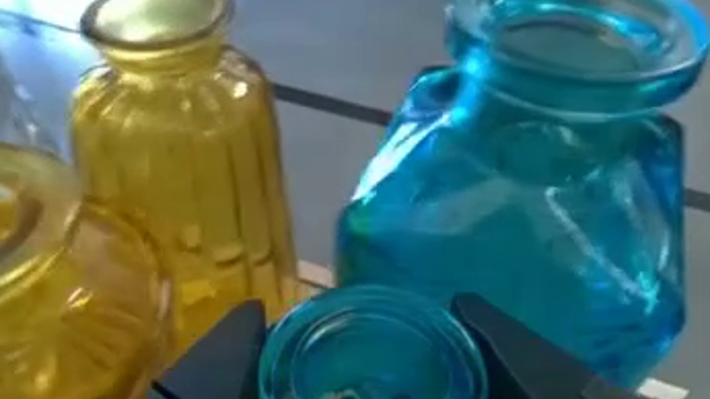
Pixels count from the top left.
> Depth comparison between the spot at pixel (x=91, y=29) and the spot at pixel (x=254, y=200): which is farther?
The spot at pixel (x=254, y=200) is farther.
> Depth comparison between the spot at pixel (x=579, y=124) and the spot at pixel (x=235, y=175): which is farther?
The spot at pixel (x=235, y=175) is farther.
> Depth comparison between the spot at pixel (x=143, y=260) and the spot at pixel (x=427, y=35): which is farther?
The spot at pixel (x=427, y=35) is farther.
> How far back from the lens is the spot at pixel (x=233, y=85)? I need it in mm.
Around 162mm.
